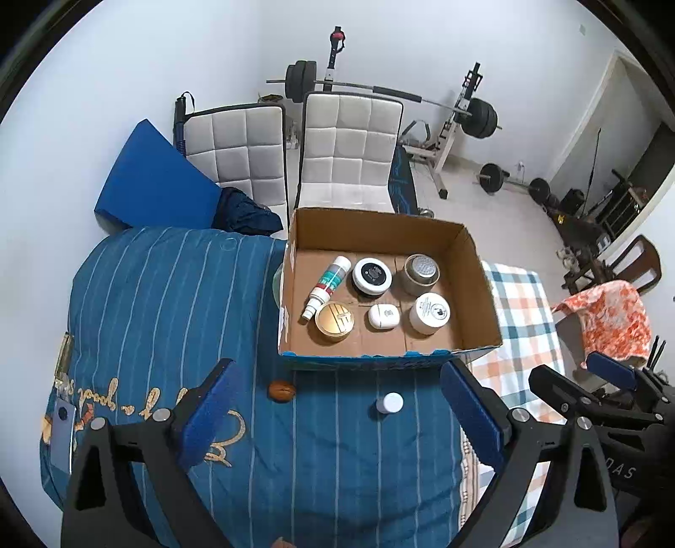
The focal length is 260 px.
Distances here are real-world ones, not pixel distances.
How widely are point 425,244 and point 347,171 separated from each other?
0.700 m

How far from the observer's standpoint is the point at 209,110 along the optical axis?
65.4 cm

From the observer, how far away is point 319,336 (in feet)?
1.402

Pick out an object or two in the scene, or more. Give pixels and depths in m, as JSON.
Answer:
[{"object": "blue striped cloth", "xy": [169, 304], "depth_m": 0.400}, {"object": "walnut", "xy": [281, 391], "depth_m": 0.361}]

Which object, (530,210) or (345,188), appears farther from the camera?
(530,210)

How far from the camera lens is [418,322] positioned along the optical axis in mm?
432

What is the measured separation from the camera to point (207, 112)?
2.127 feet

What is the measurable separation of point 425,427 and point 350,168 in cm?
101.4

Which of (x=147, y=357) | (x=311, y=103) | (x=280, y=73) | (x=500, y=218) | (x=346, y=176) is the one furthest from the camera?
(x=500, y=218)

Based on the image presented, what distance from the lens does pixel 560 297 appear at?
1518 mm

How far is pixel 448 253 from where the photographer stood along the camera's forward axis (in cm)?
52.0

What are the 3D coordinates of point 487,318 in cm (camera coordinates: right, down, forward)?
(25.2, 5.5, 38.6)

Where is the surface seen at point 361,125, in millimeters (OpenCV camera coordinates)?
(87, -640, 887)

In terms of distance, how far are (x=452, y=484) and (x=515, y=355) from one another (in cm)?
29.6

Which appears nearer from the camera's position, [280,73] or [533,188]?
[280,73]

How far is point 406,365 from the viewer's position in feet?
1.237

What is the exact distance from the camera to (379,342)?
1.430 ft

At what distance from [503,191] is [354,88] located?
5.756ft
